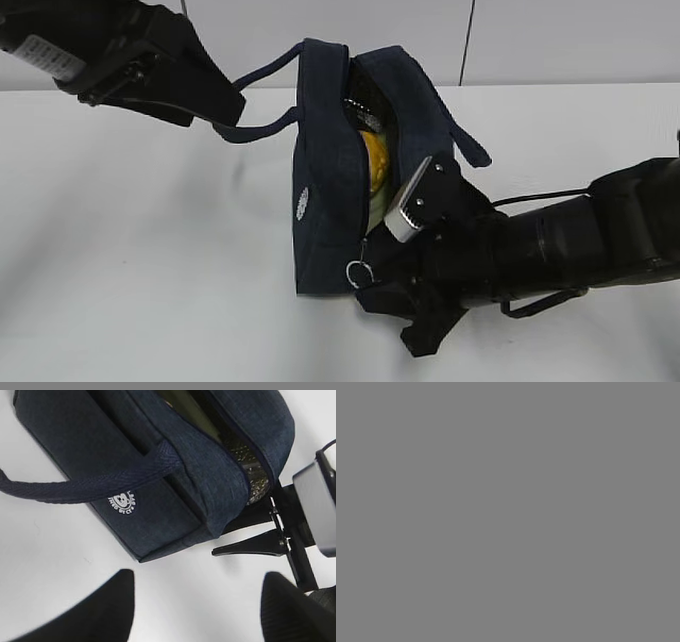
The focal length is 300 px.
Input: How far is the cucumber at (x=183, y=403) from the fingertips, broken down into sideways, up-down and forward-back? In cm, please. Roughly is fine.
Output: left by 2, up by 7, forward by 23
